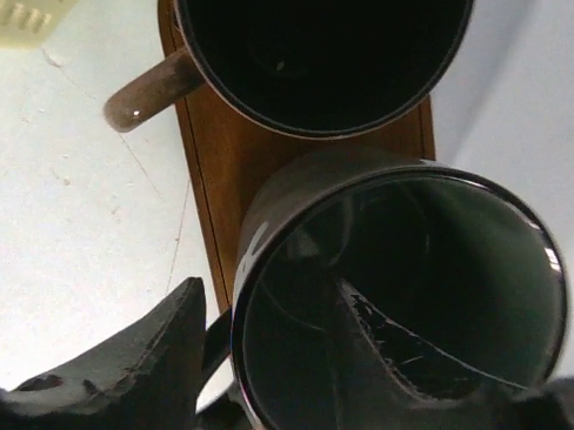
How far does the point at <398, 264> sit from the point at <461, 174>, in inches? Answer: Looks like 3.8 inches.
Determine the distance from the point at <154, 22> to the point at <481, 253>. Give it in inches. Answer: 6.2 inches or so.
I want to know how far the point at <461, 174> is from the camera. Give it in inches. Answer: 4.9 inches or so.
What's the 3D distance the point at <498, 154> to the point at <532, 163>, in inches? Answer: 0.7 inches or so.
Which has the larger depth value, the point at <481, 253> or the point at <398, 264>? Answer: The point at <398, 264> is farther.
